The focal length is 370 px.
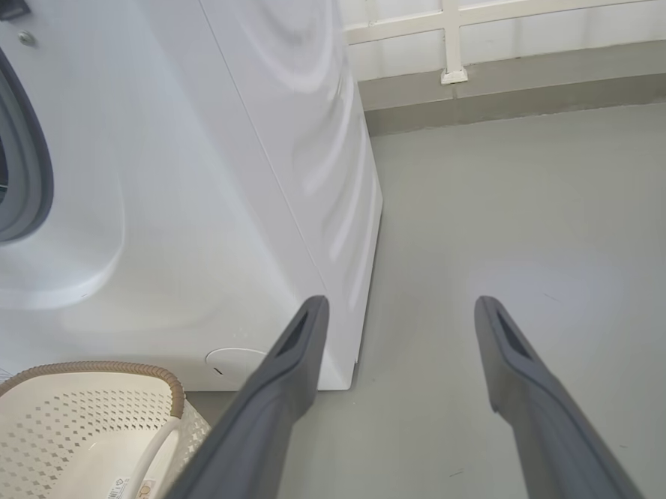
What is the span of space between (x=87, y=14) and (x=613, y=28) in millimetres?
1166

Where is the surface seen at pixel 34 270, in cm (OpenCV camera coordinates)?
(-29.1, 2.0, 39.6)

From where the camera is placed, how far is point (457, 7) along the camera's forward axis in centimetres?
81.0

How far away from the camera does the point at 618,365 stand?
1.234 ft

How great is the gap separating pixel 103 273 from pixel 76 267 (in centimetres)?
3.7

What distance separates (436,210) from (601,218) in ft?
0.926

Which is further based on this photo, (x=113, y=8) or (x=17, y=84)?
(x=17, y=84)

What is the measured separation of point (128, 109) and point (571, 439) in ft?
0.849

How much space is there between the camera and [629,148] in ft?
2.179

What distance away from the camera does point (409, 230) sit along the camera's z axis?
66.6 cm

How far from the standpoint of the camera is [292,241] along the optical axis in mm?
322

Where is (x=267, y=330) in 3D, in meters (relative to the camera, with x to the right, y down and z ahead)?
(-0.062, 0.079, 0.369)

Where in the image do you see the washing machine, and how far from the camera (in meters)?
(209, 204), 0.267 meters

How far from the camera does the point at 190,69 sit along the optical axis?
214 mm

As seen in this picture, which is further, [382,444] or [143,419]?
[143,419]

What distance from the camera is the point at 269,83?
0.297 m

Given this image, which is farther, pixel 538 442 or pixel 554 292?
pixel 554 292

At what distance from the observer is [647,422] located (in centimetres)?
32.5
